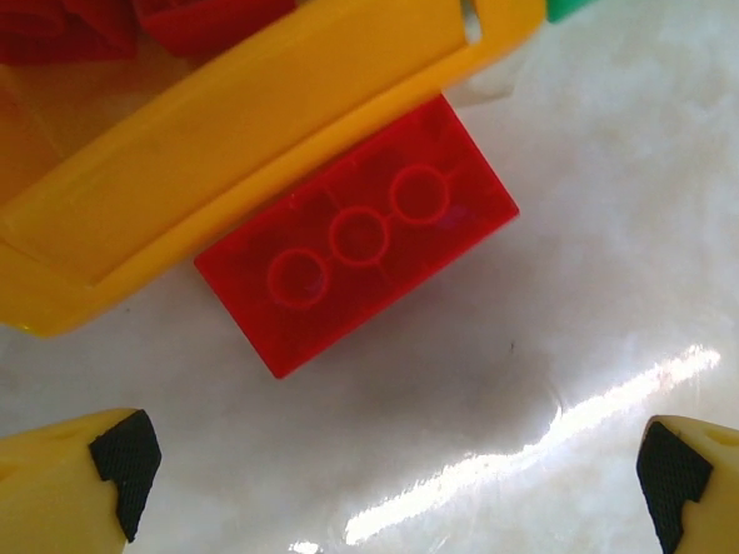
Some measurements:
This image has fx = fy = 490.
Input: closer to the fingers: the orange bin near (251, 116) or the red lego near (356, 235)
Format: JSON
Output: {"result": "red lego"}
